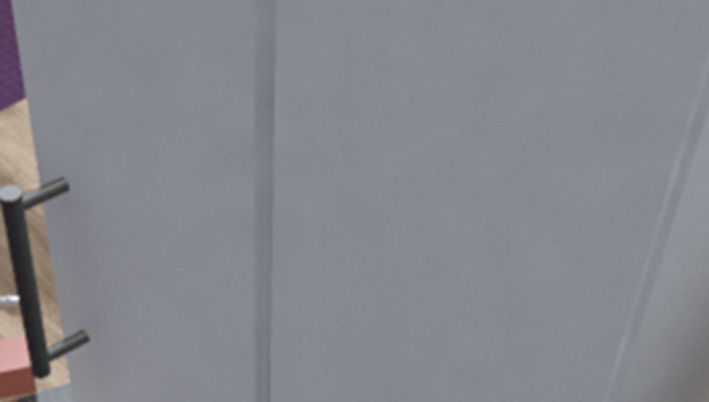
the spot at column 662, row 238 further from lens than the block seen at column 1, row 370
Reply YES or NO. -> NO
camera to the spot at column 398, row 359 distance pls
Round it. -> Looks like 56 centimeters.
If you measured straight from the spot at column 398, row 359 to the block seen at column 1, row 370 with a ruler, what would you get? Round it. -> I get 57 centimeters.
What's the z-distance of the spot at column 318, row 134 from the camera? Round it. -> I'd say 51 centimeters.
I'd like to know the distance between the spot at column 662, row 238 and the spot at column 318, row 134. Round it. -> Just about 13 centimeters.
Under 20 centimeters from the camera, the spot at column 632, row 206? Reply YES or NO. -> NO
